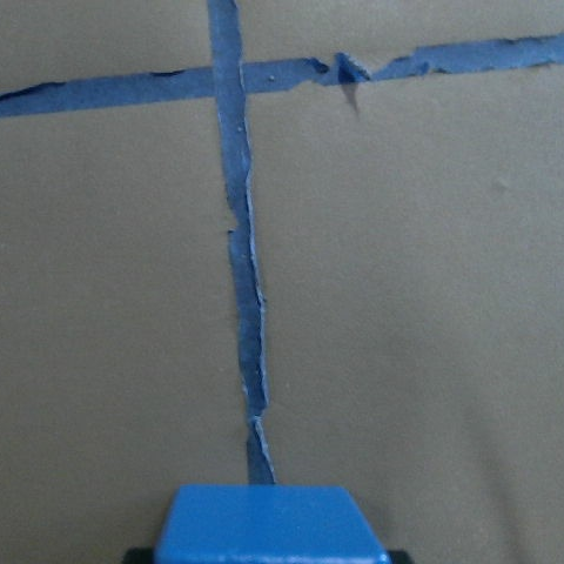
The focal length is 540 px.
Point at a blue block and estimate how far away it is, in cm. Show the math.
Position in the image: (219, 523)
Edges: (166, 524), (368, 524)
Span in pixels = 368 - 166 = 202 px
Real span ~ 4.8 cm
Depth = focal length * real span / span in pixels = 540 * 4.8 / 202 = 12.8 cm
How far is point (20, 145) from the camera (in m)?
0.171
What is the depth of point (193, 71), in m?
0.171
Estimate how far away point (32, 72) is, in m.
0.172
